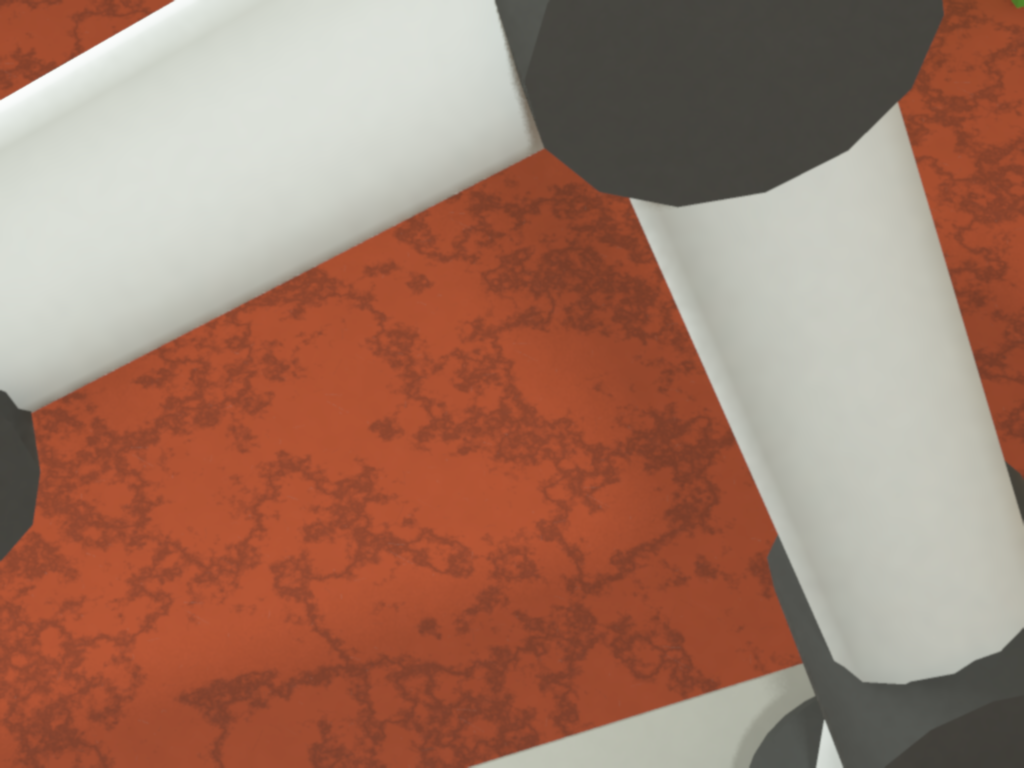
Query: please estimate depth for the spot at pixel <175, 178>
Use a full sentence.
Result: The distance between the lens and the spot at pixel <175, 178> is 57.8 centimeters.
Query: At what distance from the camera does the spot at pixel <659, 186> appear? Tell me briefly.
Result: The depth of the spot at pixel <659, 186> is 56.2 centimeters.
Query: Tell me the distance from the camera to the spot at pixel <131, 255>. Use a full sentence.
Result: Measured from the camera, the spot at pixel <131, 255> is 58.8 centimeters away.
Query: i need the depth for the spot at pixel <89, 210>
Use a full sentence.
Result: From the look of it, the spot at pixel <89, 210> is 58.5 centimeters from the camera.
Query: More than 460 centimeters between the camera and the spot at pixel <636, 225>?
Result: no
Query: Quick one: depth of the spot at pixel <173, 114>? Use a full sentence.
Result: The z-distance from the camera to the spot at pixel <173, 114> is 57.5 centimeters.
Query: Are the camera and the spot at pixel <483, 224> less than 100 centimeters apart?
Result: no
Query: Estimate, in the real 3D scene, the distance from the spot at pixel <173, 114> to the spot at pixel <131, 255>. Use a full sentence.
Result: The spot at pixel <173, 114> and the spot at pixel <131, 255> sit about 3.6 centimeters from each other.
